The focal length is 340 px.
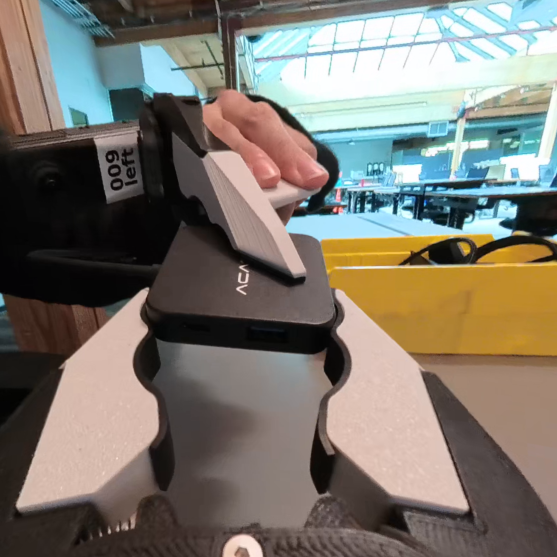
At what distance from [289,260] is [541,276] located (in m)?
0.332

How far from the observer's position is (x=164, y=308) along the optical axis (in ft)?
0.343

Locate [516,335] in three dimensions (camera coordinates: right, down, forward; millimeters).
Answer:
(242, 64, 379)

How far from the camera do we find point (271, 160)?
0.528 ft

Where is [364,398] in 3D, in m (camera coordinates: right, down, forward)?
(0.020, 0.029, 0.081)

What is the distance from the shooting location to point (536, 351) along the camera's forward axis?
15.14 inches

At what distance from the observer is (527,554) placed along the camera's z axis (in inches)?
2.10

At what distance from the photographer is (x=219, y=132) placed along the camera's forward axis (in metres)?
0.176

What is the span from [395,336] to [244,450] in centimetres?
21.8

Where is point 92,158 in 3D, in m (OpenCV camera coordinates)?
(-0.110, -0.069, 0.199)

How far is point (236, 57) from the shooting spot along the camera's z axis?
192.60 inches

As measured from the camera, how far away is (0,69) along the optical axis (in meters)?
0.670

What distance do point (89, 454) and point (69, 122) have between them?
5.091 m

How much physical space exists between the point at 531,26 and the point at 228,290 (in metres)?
7.494

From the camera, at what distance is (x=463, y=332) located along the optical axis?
38.0cm

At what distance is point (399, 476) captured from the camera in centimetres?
6.3
